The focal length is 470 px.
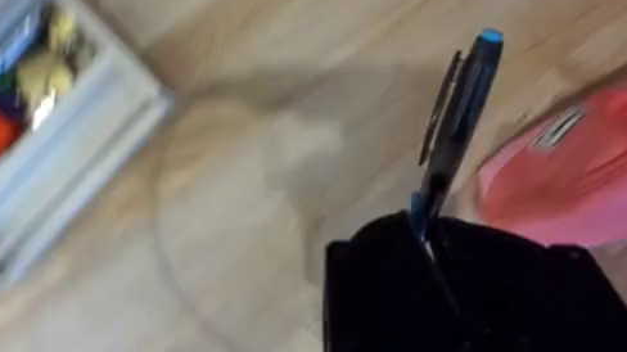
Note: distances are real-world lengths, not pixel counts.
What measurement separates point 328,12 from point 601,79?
0.662 feet

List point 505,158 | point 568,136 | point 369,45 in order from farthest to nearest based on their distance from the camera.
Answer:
point 369,45, point 505,158, point 568,136

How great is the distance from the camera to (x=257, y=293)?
0.346m

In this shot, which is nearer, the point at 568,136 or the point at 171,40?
the point at 568,136

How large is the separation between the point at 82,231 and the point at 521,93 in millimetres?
337

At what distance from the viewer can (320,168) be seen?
343mm

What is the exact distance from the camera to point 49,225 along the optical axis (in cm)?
34.1

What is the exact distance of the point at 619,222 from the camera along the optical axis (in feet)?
0.942

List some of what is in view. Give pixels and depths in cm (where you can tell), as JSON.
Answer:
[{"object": "bag", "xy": [601, 170], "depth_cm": 25.6}, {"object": "white organiser tray", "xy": [31, 144], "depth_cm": 30.8}, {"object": "black pen", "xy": [452, 117]}]

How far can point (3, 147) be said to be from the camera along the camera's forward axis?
0.311 m

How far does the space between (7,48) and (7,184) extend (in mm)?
91

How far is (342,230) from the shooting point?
344 mm

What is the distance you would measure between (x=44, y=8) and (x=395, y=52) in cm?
24.1

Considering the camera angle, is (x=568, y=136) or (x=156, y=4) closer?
(x=568, y=136)

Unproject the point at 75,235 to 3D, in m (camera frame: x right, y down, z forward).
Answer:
(-0.178, 0.045, 0.349)

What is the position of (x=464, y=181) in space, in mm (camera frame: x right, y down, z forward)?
(110, 4, 341)

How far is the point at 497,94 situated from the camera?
338 mm

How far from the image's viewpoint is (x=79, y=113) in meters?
0.323
